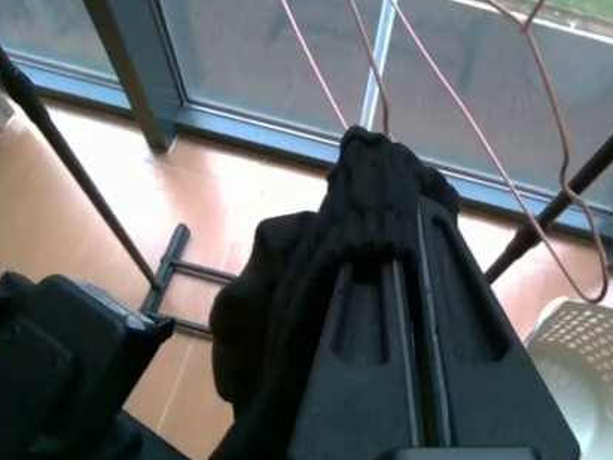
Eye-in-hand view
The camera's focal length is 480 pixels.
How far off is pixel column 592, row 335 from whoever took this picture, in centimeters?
116.1 cm.
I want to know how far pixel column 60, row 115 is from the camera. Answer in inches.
63.8 in.
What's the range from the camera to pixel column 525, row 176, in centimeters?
141.0 cm.
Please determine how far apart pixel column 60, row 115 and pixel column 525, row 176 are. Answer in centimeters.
146.1 cm.
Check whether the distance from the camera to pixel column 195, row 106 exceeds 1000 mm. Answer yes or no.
Yes.
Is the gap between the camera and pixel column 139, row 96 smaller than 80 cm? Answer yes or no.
No.
